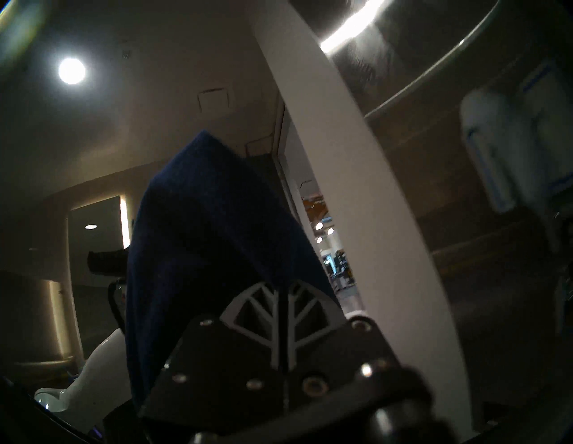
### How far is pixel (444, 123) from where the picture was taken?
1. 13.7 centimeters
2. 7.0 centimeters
1

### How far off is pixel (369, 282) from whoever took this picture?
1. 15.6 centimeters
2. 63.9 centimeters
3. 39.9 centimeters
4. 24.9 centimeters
3

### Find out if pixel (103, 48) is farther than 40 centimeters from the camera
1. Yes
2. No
1

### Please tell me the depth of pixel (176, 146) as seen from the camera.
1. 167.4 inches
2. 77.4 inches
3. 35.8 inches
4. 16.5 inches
2

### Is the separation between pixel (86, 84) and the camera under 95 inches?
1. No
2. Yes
2

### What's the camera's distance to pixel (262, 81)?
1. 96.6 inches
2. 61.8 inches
2

